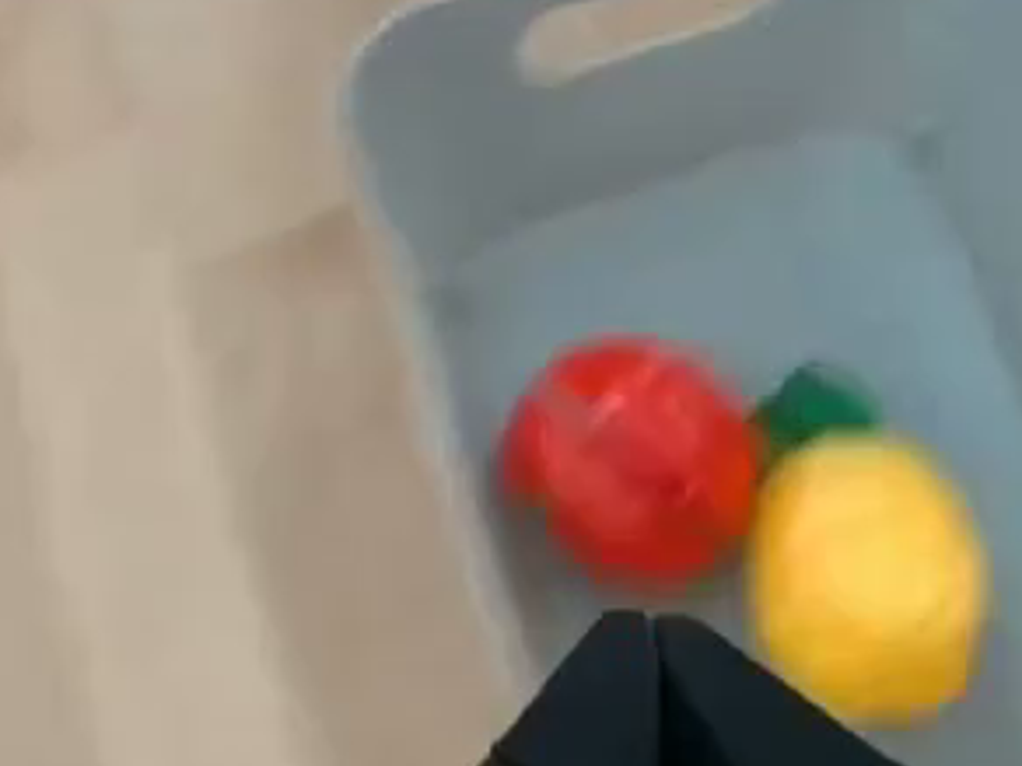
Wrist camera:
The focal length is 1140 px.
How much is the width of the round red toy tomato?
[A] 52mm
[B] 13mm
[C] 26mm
A
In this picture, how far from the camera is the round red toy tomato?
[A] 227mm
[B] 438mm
A
